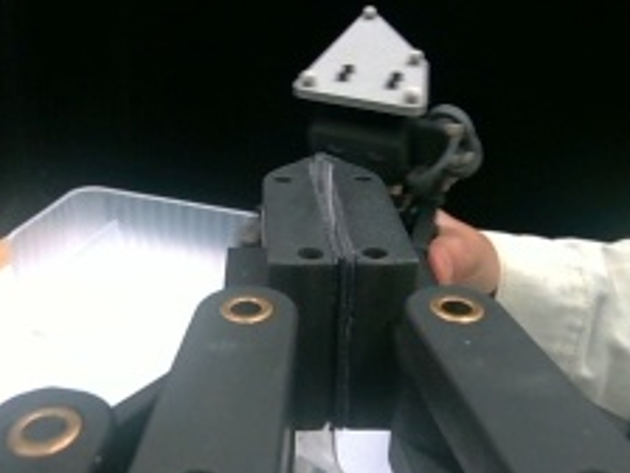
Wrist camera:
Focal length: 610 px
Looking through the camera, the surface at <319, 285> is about 0.09 meters away.
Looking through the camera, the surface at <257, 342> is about 0.07 meters away.
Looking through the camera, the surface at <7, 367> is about 0.50 meters away.
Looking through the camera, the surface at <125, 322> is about 0.57 meters away.
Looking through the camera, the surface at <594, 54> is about 0.96 meters away.
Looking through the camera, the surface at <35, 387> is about 0.48 meters away.
